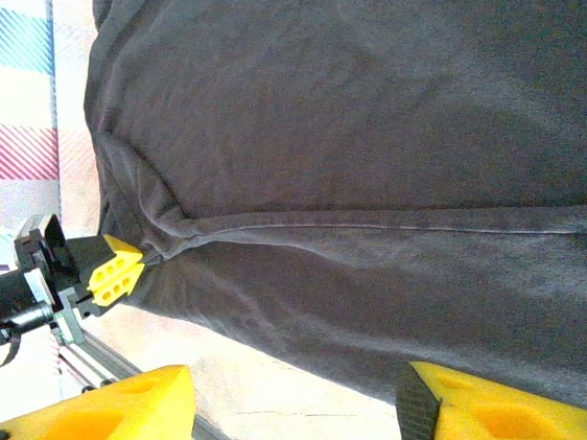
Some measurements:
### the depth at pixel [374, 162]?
24.2 centimetres

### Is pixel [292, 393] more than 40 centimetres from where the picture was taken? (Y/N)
N

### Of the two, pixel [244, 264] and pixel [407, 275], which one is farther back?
pixel [244, 264]

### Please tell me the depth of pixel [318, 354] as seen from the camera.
28.1 centimetres

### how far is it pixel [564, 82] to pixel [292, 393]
25.5 centimetres

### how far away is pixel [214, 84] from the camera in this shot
34.6 centimetres

